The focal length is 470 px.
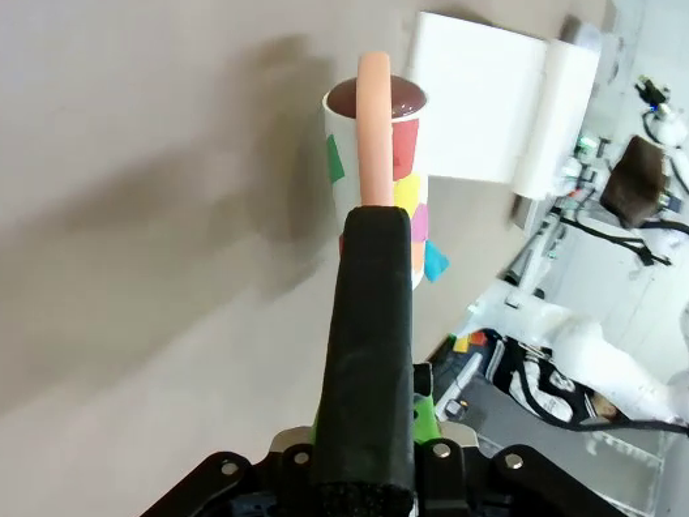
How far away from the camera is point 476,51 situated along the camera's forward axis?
26.0 centimetres

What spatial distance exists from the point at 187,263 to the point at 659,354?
4487 millimetres

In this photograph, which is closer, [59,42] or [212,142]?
[59,42]

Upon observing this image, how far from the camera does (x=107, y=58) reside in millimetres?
119

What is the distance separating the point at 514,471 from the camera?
90 mm

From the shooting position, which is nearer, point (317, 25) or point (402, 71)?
point (317, 25)

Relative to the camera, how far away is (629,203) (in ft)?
2.36

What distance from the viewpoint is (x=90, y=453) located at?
180 mm

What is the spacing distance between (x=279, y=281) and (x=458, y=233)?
0.965 ft

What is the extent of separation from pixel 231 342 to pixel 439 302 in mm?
355

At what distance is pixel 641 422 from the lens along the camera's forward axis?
882 millimetres

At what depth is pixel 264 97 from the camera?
18.3 centimetres

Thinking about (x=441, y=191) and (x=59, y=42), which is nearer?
(x=59, y=42)

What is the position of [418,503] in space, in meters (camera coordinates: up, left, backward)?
(-0.049, -0.015, -0.085)

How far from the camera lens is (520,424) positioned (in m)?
3.55

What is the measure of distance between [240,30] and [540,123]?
0.20 m

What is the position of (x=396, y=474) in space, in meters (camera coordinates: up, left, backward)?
(-0.040, -0.010, -0.082)

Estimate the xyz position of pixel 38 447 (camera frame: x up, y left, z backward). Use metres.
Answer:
(-0.078, 0.124, -0.153)

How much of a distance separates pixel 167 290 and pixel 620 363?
1015mm

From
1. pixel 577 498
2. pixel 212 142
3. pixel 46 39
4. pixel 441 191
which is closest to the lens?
pixel 577 498

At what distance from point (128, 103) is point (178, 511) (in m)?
0.12

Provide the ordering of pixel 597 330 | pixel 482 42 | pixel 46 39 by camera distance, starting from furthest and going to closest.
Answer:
pixel 597 330 > pixel 482 42 > pixel 46 39

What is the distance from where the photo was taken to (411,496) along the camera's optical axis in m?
0.08
